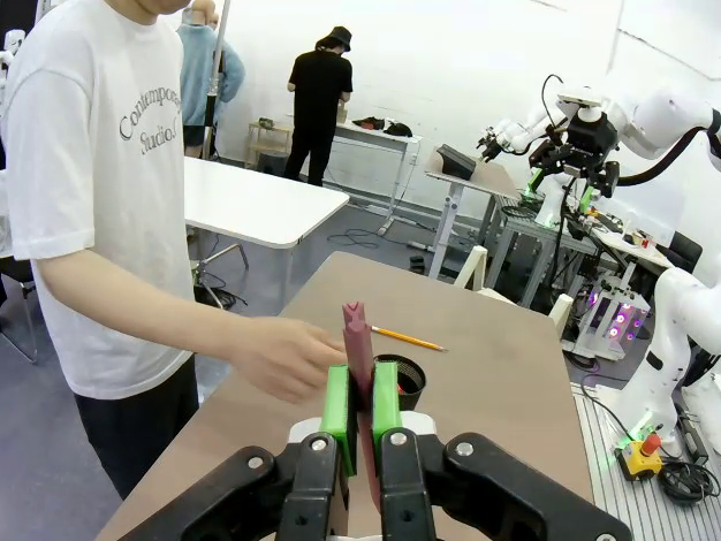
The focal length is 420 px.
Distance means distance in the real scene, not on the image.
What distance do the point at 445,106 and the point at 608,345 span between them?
8.384ft

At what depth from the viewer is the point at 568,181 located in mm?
2201

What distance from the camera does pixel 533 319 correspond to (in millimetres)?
980

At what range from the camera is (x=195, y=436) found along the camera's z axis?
49.2cm

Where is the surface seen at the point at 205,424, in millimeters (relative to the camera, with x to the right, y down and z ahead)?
(-212, 209, 517)

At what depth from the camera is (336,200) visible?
143.6cm

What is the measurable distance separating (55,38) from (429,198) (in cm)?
399.8

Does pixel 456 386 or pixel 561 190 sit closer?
pixel 456 386

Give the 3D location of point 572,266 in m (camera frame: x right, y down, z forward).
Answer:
(1.475, -0.036, 2.650)

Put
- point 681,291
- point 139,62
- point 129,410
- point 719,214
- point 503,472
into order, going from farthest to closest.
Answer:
point 719,214, point 681,291, point 129,410, point 139,62, point 503,472

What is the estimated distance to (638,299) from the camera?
2418 millimetres

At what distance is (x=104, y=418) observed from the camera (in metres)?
0.611

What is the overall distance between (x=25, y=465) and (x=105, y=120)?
150.2 centimetres

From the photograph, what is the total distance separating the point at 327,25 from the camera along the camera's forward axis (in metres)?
3.706

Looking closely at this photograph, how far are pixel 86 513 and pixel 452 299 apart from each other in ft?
4.589

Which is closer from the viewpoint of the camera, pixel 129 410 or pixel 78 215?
pixel 78 215

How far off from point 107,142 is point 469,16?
385.2cm

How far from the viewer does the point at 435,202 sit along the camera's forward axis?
4.159m

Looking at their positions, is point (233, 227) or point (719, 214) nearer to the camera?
point (233, 227)

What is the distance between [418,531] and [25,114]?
0.524 m

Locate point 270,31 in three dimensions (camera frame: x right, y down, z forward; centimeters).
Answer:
(-95.4, -253.9, 386.7)

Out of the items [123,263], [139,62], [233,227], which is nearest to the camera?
[139,62]

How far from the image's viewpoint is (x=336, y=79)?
284.1 centimetres
